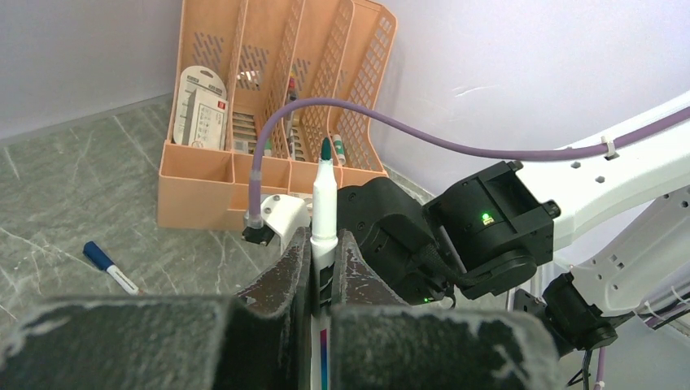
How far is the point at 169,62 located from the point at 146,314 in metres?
0.738

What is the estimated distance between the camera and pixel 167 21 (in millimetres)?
594

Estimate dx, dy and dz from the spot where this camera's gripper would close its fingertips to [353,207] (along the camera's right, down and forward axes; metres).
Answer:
(0.012, -0.010, 0.086)

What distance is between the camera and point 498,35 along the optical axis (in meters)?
0.612

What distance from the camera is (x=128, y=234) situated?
16.79 inches

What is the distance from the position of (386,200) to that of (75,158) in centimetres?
47.8

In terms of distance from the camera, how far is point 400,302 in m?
0.077

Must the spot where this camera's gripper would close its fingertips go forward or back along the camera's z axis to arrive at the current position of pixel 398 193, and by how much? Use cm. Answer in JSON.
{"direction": "forward", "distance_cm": 8.1}

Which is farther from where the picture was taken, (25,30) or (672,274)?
(25,30)

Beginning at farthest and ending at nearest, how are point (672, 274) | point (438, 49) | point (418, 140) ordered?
1. point (418, 140)
2. point (438, 49)
3. point (672, 274)

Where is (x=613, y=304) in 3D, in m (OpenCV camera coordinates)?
(0.318, 0.127, 0.410)

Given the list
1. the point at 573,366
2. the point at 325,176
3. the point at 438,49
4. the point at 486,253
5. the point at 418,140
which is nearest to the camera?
the point at 325,176

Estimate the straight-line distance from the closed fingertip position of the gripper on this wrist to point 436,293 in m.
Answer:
0.157

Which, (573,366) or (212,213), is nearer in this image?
(212,213)

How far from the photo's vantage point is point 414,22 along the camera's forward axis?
2.172ft

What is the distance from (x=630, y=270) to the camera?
385 millimetres

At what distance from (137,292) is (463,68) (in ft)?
2.084

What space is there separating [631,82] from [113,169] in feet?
2.645

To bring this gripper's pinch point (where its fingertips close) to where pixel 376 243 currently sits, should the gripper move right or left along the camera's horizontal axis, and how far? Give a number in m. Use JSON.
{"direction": "right", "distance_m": 0.026}

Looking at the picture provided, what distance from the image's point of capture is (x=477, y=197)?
264 millimetres

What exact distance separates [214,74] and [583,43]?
2.027 feet

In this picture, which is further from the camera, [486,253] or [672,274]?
[672,274]

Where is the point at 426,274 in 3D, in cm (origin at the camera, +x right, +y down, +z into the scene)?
(6.1, 5.6, 25.7)

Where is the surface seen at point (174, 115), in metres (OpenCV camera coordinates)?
(-0.253, -0.122, 0.521)

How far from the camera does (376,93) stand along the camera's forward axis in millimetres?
626

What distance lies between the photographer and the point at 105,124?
1.795 ft

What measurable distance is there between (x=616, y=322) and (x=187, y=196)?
55.3cm
